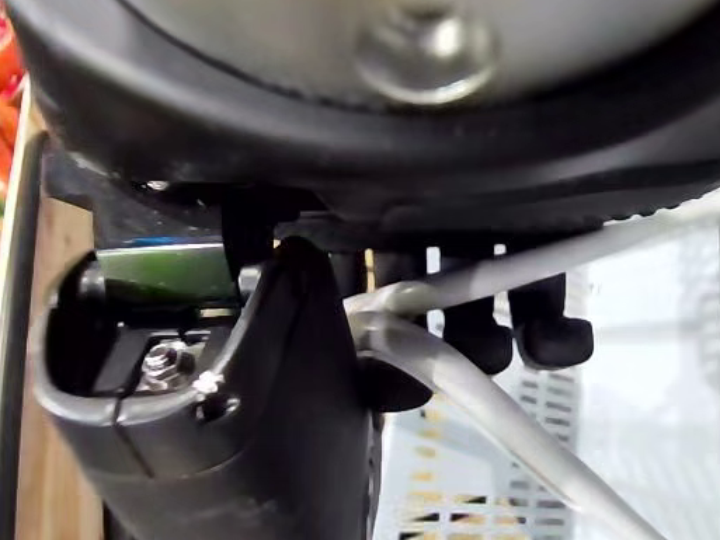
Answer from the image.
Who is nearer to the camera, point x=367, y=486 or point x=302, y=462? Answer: Point x=302, y=462
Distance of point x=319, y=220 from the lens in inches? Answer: Roughly 3.1 in
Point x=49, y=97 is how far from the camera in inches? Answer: Roughly 2.2 in
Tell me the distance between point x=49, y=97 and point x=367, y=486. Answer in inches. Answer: Roughly 3.2 in
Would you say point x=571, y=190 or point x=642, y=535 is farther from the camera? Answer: Point x=642, y=535
